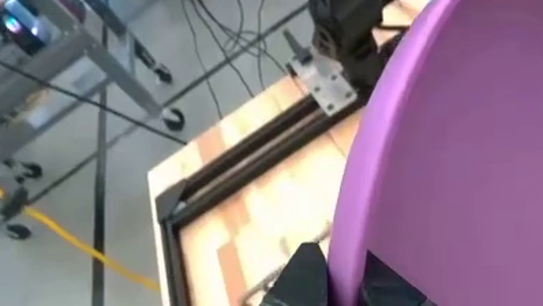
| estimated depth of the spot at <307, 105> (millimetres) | 669 |
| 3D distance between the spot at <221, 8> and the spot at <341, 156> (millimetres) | 2799 |
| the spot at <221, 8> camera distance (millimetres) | 3170 |
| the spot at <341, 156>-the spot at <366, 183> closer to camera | spot at <366, 183> |
